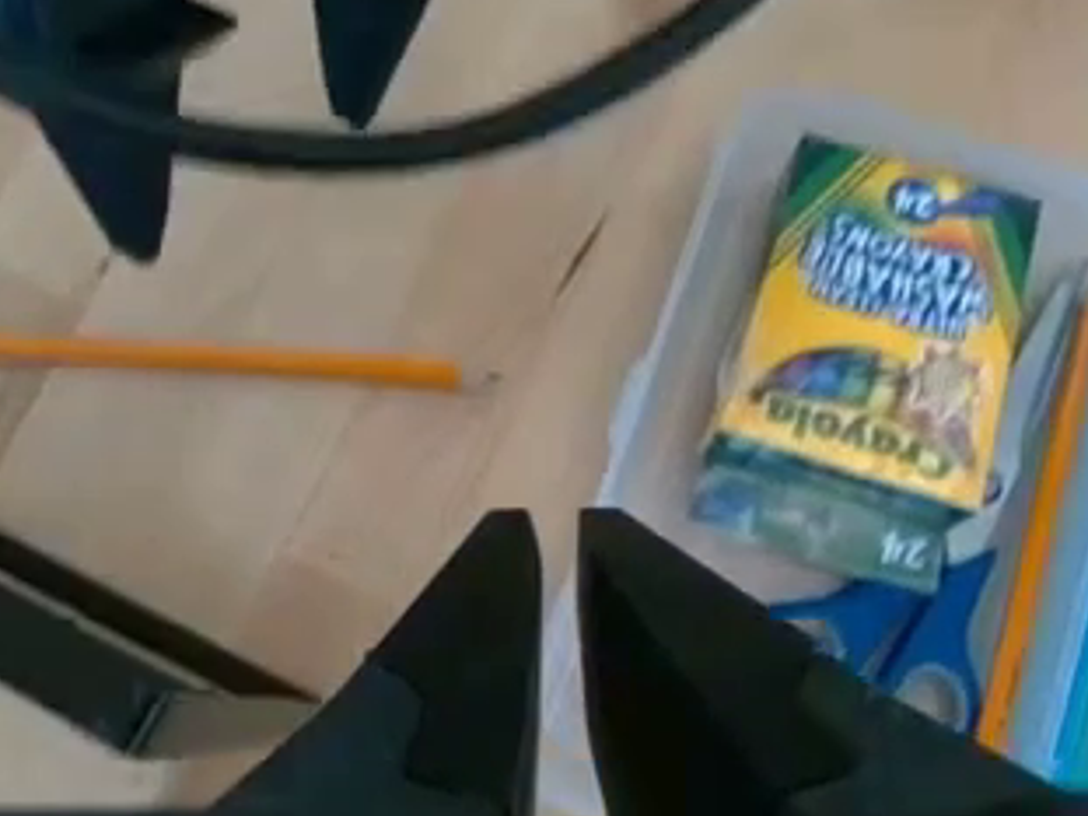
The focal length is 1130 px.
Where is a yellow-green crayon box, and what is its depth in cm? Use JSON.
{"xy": [872, 330], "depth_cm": 31.1}
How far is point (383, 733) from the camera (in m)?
0.064
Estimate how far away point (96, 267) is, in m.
0.372
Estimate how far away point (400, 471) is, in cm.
34.9
